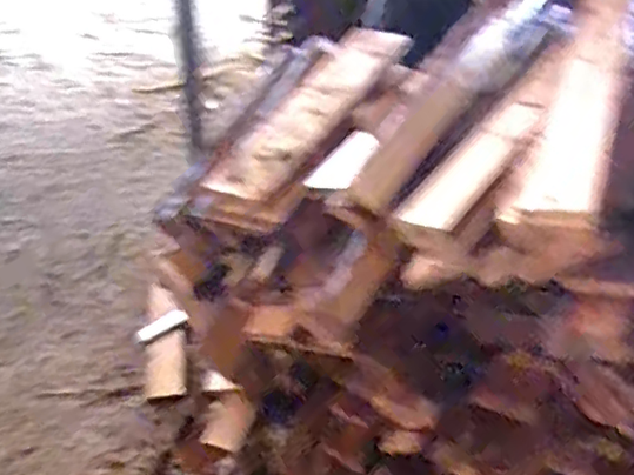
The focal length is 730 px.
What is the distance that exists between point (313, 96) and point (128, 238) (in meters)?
1.209

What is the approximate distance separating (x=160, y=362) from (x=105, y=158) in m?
1.011

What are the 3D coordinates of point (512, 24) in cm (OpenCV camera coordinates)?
(28.0, -30.6, 105.4)

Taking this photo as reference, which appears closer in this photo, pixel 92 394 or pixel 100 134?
pixel 92 394

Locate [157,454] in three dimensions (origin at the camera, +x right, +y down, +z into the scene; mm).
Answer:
(-340, 461, 1553)

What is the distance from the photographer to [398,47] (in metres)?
1.180

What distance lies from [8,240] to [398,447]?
148.0 cm

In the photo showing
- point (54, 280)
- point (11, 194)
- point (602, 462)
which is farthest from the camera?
point (11, 194)

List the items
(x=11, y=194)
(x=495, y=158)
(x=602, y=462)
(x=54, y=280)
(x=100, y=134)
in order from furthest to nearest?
(x=100, y=134) → (x=11, y=194) → (x=54, y=280) → (x=602, y=462) → (x=495, y=158)

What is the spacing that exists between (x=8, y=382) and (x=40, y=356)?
94 mm

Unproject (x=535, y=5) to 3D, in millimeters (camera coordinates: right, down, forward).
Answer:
(322, -342, 1084)

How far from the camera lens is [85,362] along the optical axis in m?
1.795

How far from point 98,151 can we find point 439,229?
195.5 cm

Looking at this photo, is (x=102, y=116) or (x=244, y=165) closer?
(x=244, y=165)

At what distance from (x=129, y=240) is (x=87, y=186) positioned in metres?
0.274

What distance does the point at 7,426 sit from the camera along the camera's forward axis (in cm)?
167.3

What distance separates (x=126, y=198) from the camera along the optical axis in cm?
222.1

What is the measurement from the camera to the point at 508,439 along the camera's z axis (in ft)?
3.237

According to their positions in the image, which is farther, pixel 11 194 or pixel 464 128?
pixel 11 194

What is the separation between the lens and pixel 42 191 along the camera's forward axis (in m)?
2.258

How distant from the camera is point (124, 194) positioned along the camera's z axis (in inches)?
87.50

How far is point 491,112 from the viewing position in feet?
2.874

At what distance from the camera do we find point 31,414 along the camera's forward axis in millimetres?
1695
